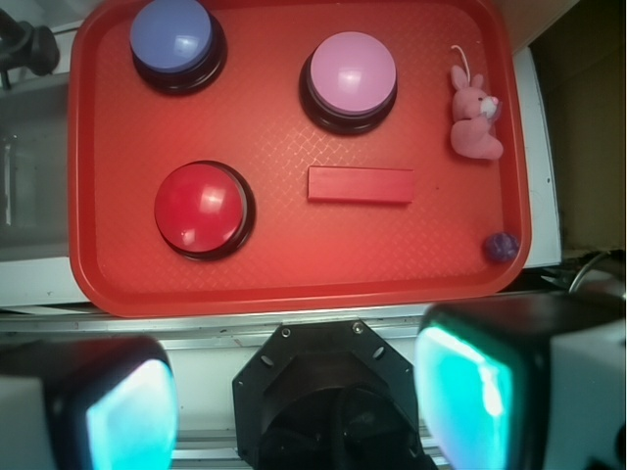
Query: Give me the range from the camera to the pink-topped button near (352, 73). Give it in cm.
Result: 25.4 cm.
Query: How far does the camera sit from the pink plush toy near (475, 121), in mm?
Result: 264 mm.
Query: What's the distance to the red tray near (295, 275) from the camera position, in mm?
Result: 286 mm.
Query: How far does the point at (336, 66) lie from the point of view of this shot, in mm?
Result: 254 mm.
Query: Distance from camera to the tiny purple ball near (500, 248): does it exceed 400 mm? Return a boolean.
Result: False
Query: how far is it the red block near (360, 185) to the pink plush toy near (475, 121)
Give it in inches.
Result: 4.3 in.
